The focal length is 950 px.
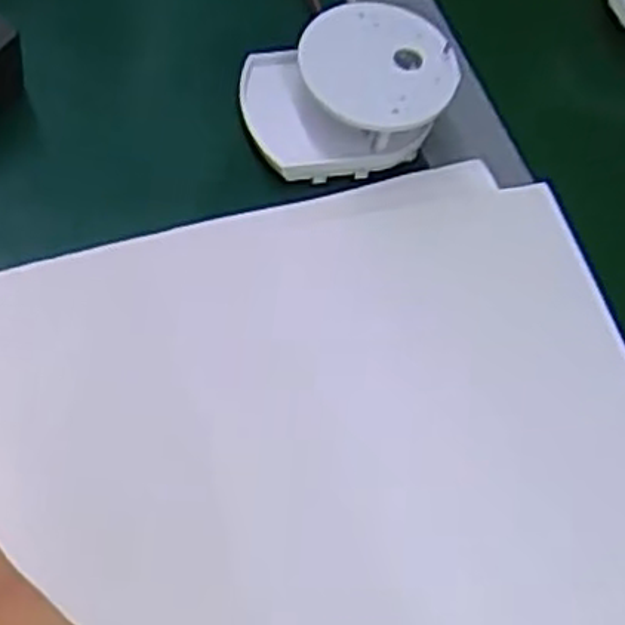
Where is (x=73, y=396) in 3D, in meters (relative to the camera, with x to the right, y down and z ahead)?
(-0.105, 0.036, 0.407)

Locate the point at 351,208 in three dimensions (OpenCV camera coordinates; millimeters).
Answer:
(14, -41, 411)

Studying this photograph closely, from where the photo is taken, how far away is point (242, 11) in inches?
18.50

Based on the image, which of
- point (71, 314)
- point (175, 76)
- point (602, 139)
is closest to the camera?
point (71, 314)

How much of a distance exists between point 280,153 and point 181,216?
0.05 meters

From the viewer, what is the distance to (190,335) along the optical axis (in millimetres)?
409

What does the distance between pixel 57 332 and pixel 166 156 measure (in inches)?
3.55

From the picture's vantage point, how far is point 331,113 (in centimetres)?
40.5

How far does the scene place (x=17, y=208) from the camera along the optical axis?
382mm

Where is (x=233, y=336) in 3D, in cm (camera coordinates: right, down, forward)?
(-3.5, 1.1, 41.2)

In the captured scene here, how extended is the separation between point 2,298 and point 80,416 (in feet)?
0.23

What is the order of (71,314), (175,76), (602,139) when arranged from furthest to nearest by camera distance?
(602,139) > (175,76) > (71,314)

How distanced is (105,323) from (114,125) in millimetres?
90

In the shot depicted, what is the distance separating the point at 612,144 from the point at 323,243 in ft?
0.62

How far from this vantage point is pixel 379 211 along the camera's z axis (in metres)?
0.41

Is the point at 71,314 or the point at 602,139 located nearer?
the point at 71,314

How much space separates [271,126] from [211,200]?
4.0 cm

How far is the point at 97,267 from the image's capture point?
381mm

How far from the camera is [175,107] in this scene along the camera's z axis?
43.6 cm

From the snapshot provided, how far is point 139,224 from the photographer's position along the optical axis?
0.38 meters

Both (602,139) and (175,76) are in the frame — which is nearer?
(175,76)

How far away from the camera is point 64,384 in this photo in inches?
15.84
